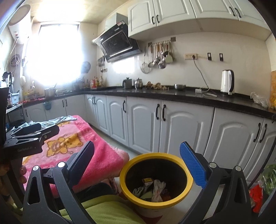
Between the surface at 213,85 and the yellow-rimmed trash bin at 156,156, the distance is 0.996 meters.
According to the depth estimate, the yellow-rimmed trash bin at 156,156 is 0.451 meters from the camera.
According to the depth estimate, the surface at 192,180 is 0.276 meters from the camera.
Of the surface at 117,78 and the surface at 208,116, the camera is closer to the surface at 208,116.
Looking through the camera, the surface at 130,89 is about 1.368 meters away.
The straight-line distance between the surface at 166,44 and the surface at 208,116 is 1.087 meters.
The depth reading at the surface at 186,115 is 0.672 meters.
